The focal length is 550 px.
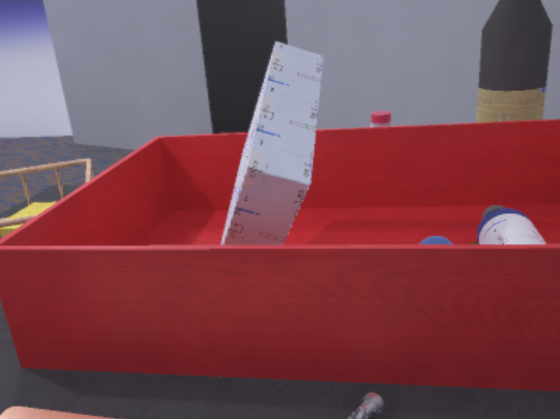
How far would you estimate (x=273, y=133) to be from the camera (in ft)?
1.60

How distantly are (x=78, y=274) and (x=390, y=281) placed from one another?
0.25 meters

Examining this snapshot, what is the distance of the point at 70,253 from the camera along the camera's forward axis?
0.44m

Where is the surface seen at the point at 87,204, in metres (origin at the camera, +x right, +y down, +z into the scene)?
(-0.215, -0.005, 0.603)

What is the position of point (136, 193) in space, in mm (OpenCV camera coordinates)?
(-193, -22, 728)

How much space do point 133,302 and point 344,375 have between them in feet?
0.60

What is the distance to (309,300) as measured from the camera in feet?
1.38

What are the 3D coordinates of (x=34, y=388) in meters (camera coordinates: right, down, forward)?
(-0.212, 0.155, 0.462)

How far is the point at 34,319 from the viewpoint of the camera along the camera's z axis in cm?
47.0

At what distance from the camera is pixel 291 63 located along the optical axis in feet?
1.88

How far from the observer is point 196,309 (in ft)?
1.44

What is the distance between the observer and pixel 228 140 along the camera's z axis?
797 mm

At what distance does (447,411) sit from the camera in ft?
1.32

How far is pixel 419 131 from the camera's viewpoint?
29.58 inches
